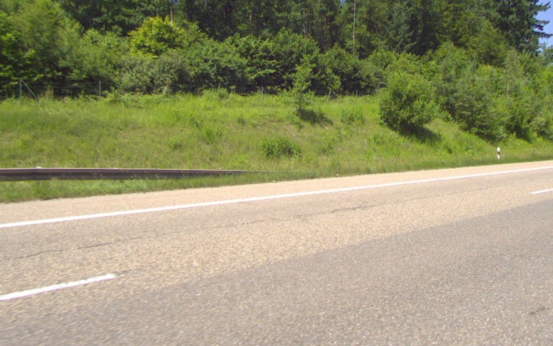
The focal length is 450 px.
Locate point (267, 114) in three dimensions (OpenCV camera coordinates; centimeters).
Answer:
(-47, -306, 2410)

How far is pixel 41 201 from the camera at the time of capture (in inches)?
420

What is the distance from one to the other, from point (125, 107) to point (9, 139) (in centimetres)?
641

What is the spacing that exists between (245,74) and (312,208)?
25414mm

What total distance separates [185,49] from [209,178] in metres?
18.7

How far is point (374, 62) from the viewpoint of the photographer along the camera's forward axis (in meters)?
47.3

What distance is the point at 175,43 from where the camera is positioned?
31516 millimetres

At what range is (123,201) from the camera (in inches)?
407

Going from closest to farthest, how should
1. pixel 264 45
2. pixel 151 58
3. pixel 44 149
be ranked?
1. pixel 44 149
2. pixel 151 58
3. pixel 264 45

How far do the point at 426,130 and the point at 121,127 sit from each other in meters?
22.6

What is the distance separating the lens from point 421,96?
98.9 feet

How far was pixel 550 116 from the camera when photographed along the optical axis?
148 ft

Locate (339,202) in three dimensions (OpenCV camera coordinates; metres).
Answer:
(1.42, 0.64, 10.27)

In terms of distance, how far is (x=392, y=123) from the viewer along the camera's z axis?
101 ft

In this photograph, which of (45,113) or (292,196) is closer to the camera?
(292,196)

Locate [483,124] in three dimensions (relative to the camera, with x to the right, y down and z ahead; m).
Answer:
(17.03, -3.82, 36.74)

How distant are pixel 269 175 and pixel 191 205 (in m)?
5.76

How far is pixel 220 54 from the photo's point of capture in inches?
1215

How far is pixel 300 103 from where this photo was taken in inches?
1239

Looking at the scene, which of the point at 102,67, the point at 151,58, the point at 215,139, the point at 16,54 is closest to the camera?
the point at 215,139

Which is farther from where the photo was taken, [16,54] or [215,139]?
[16,54]

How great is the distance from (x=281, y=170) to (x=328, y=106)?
14138 millimetres

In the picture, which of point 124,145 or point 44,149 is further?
point 124,145
